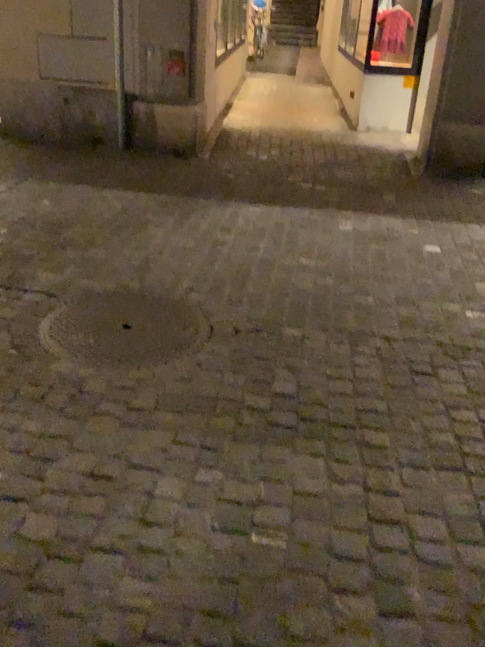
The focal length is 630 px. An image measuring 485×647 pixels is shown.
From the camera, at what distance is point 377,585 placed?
1579 millimetres

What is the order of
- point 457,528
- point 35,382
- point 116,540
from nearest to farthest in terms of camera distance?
point 116,540 < point 457,528 < point 35,382

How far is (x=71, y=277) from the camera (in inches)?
126

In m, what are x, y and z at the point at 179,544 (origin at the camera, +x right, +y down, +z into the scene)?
(-0.16, 0.56, 1.65)

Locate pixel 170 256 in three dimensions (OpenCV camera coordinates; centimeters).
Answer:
(-40, -38, 353)

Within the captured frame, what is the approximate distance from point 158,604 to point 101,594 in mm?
133

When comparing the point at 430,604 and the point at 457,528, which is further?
the point at 457,528

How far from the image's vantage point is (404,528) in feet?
5.78

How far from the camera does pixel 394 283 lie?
336 centimetres

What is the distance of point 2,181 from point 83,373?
9.05 ft

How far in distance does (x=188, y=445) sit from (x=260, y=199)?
2832 millimetres

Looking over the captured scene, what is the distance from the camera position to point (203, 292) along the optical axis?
314 centimetres

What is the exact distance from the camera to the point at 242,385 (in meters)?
2.38

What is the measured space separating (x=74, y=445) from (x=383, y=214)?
10.1 ft

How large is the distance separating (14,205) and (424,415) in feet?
9.92

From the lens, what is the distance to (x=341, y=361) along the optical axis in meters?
2.60

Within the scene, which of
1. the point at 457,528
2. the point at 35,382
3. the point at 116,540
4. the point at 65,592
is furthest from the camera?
the point at 35,382

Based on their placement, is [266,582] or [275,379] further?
[275,379]

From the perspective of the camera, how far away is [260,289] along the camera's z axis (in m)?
3.20

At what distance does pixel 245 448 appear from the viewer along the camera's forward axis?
6.69 feet

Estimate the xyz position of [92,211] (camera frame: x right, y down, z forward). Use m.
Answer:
(-0.97, -0.73, 4.09)

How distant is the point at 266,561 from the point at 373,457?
22.9 inches
